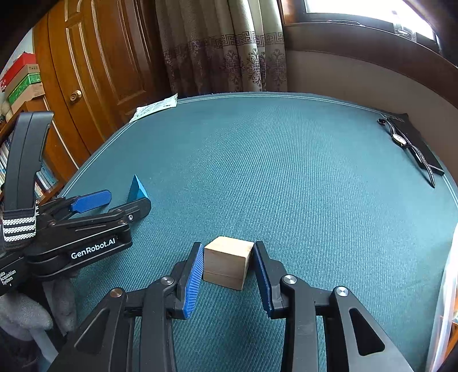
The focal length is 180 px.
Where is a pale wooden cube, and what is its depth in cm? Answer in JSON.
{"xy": [227, 262], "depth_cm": 10.9}
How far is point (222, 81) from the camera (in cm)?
61.3
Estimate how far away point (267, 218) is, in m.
0.145
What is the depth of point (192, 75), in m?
0.649
